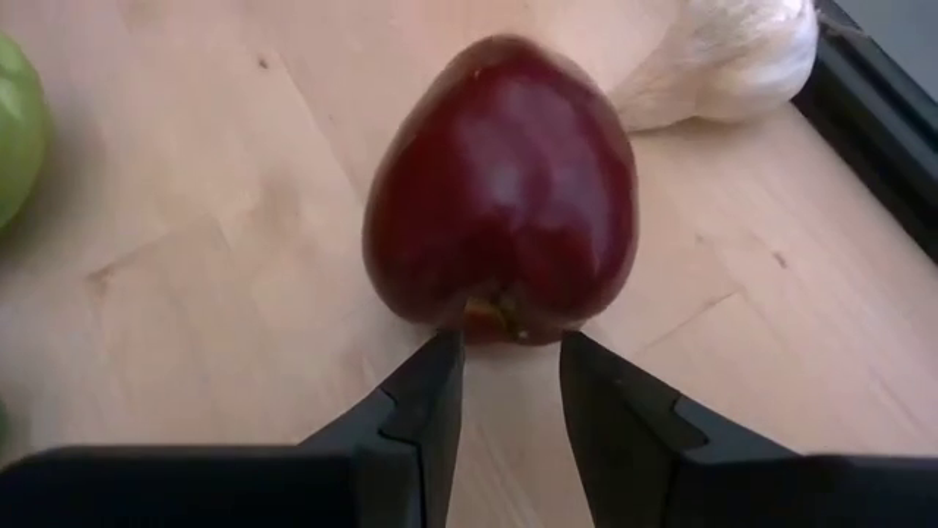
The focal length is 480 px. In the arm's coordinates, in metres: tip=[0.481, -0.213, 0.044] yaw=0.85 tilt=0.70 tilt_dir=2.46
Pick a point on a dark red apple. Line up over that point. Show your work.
Dark red apple: at (500, 191)
Where the gripper would land: (511, 371)
Offset right in the picture ≈ -0.004 m
Offset up in the picture ≈ 0.029 m
Picture right, in the arm's axes = (cos(yaw), sin(yaw)) = (cos(0.85), sin(0.85)) = (0.660, 0.751)
Picture up, in the arm's axes = (-sin(yaw), cos(yaw)) = (-0.751, 0.660)
Move = offset right * picture right + offset up * picture up = -0.004 * (0.660, 0.751) + 0.029 * (-0.751, 0.660) = (-0.024, 0.016) m
Target = tip + move = (0.481, -0.213) + (-0.024, 0.016) = (0.457, -0.197) m
Length of the move = sqrt((-0.024)^2 + 0.016^2) = 0.029 m
Lined up to begin with (within 0.02 m)? 0.029 >= 0.02, so no
